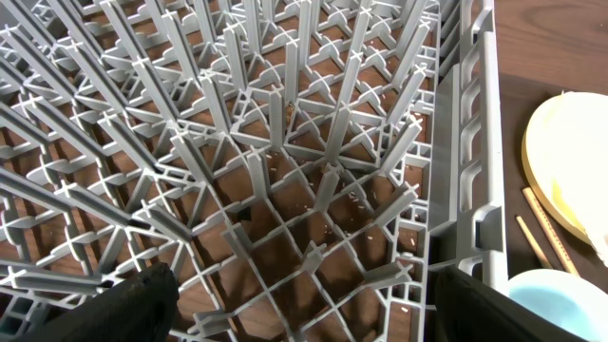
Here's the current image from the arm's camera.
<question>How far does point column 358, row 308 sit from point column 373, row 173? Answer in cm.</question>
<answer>12.1 centimetres</answer>
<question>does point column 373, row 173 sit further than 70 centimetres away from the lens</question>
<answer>No</answer>
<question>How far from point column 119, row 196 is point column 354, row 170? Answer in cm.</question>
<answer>22.0 centimetres</answer>
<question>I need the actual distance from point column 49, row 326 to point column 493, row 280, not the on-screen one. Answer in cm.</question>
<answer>20.0 centimetres</answer>
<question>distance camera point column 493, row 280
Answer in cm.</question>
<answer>17.7 centimetres</answer>
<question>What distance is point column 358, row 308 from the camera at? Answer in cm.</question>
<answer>25.8 centimetres</answer>
